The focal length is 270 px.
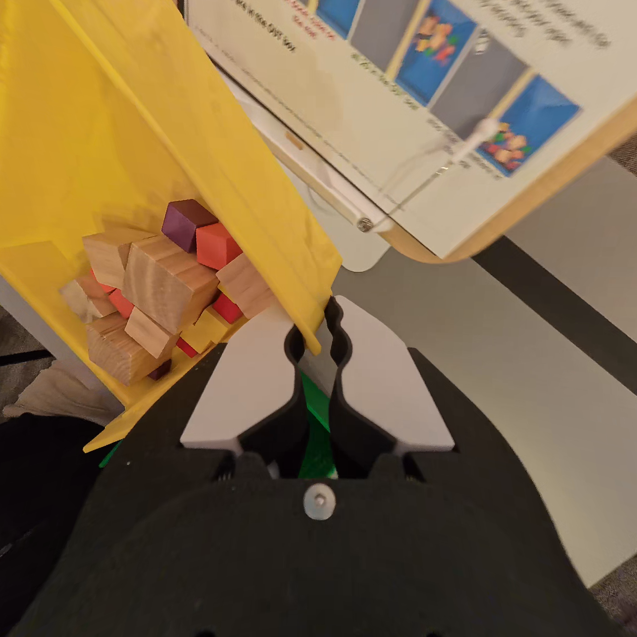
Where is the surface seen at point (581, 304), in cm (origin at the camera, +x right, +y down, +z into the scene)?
(34.0, -1.8, 34.6)

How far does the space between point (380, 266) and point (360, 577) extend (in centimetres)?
37.0

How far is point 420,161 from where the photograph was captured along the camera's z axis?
0.584 feet

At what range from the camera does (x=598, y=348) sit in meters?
0.346

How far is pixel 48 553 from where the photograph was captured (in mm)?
371

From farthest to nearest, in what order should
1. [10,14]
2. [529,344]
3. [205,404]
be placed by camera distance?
1. [529,344]
2. [10,14]
3. [205,404]

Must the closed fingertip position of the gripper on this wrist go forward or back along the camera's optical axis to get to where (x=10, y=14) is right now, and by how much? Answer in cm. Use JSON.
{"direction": "back", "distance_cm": 2.1}

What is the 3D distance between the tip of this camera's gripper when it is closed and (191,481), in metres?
0.102

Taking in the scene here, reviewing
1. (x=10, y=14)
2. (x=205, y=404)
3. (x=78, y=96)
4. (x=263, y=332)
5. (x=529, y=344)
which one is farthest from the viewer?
(x=529, y=344)

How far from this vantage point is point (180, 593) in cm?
3.9

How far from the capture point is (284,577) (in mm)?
41

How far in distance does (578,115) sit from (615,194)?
0.318 m

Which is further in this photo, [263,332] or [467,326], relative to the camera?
[467,326]

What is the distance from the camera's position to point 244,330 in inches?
3.92

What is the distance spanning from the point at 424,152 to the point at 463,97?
0.032 metres

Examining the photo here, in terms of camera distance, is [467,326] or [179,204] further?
[467,326]

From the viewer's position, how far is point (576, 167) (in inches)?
5.55

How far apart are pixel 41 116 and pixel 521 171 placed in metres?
0.282

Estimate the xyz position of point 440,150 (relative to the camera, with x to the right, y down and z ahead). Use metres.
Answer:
(0.077, -0.106, 0.169)

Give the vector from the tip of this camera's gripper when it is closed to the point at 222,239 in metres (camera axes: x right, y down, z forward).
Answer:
(-0.065, -0.043, 0.036)

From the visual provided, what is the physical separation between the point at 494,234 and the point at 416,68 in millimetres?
110

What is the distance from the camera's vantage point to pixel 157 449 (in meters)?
0.061

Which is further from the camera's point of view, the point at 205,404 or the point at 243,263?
the point at 243,263

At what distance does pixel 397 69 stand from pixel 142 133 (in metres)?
0.166

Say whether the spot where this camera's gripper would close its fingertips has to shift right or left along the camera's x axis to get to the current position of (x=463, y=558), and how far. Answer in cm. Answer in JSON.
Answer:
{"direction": "right", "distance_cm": 2.3}

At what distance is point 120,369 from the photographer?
0.811 feet

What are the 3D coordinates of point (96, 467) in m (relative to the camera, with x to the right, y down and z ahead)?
(-0.392, 0.263, 0.471)
